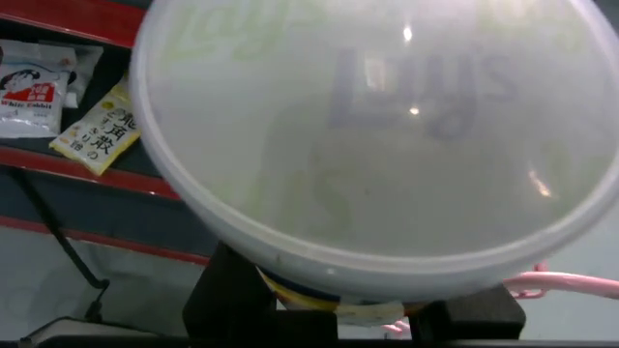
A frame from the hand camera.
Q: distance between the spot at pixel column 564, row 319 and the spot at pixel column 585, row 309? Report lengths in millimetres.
It's about 113 mm.
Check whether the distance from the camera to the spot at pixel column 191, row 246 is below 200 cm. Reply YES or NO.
YES
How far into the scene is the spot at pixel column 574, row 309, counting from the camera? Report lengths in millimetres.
Its depth is about 1301 mm.
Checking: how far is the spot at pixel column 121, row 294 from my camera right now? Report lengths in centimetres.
Estimated at 101.5 cm.
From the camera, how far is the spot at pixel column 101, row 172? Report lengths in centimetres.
That's 63.2 cm.
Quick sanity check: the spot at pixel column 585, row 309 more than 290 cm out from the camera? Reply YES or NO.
NO
